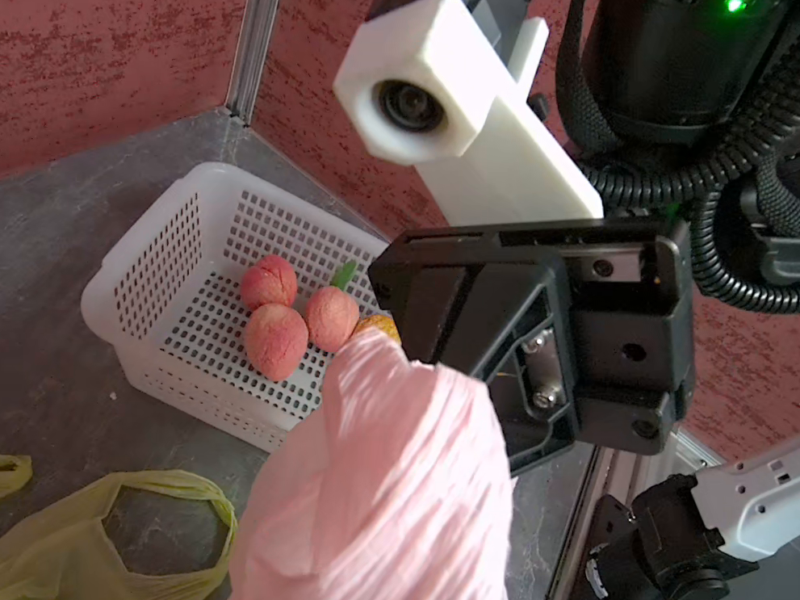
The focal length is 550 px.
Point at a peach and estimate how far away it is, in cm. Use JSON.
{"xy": [275, 336], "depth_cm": 52.7}
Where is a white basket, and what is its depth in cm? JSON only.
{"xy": [162, 306], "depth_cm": 55.1}
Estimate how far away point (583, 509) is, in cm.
61.4
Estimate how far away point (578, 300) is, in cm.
17.0
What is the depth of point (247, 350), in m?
0.545
